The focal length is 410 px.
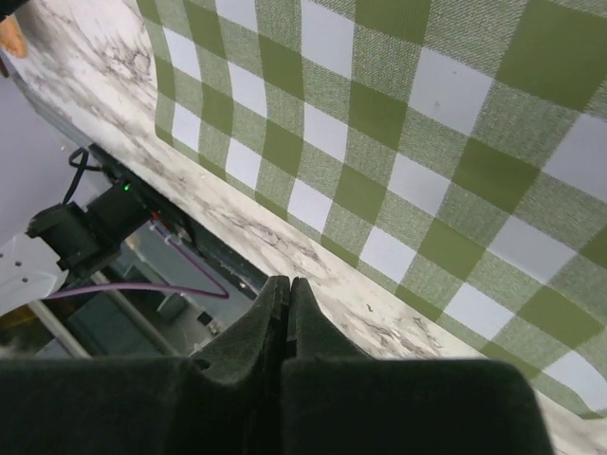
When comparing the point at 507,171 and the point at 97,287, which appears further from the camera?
the point at 97,287

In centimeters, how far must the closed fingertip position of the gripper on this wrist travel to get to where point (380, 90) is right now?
7.8

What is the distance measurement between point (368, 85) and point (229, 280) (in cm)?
42.8

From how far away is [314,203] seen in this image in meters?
0.224

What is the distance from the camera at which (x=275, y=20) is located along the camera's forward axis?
0.166 metres

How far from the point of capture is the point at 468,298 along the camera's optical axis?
19.0cm

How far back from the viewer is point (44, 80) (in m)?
0.504

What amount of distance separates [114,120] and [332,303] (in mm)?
289

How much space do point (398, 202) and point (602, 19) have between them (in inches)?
4.15

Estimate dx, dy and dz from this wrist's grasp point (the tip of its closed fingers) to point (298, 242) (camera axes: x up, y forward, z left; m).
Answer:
(0.009, 0.163, 0.000)

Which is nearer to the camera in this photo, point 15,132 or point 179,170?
point 179,170

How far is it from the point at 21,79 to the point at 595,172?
0.728 m

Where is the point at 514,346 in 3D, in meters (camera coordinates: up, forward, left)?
(-0.055, 0.187, -0.097)

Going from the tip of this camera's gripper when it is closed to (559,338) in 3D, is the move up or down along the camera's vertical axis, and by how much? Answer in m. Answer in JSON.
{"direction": "down", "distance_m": 0.027}

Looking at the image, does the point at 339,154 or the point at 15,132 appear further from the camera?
the point at 15,132

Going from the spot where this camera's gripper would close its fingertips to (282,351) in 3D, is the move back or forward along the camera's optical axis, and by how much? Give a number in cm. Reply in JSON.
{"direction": "back", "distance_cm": 6.5}

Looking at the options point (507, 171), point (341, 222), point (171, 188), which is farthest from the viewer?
point (171, 188)

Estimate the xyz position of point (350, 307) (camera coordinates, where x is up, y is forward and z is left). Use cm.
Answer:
(-6.5, 33.4, -3.8)

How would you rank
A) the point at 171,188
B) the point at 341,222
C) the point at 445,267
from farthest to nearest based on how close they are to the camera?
1. the point at 171,188
2. the point at 341,222
3. the point at 445,267

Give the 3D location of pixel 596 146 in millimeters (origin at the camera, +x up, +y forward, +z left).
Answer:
(23, 113, -82)

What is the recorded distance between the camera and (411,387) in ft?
0.103

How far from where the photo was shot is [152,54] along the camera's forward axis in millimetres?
264

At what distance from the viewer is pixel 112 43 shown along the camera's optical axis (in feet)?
0.965

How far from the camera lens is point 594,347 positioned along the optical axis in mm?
157

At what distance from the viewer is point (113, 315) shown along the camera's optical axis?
2.245 metres

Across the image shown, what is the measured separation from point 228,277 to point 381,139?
404 millimetres
